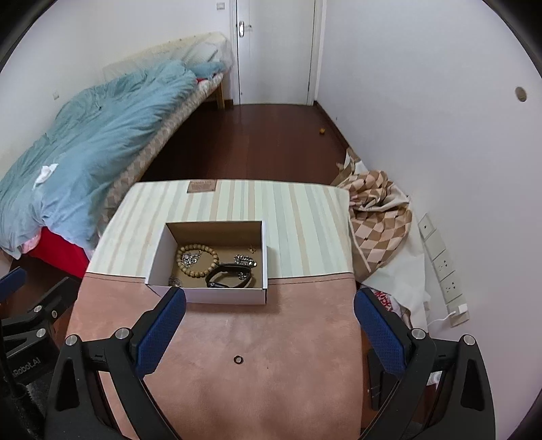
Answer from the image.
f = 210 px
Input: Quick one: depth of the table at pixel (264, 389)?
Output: 23.8 cm.
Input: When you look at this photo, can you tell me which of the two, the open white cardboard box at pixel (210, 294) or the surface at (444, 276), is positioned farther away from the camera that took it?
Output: The surface at (444, 276).
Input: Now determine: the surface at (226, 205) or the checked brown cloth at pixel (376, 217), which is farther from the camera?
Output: The checked brown cloth at pixel (376, 217).
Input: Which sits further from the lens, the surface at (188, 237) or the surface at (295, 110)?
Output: The surface at (295, 110).
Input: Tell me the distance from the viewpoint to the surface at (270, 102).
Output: 213.7 cm.
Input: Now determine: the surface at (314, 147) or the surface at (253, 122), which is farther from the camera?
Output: The surface at (253, 122).
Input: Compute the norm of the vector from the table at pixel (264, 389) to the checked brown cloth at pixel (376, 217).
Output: 74.4 cm.
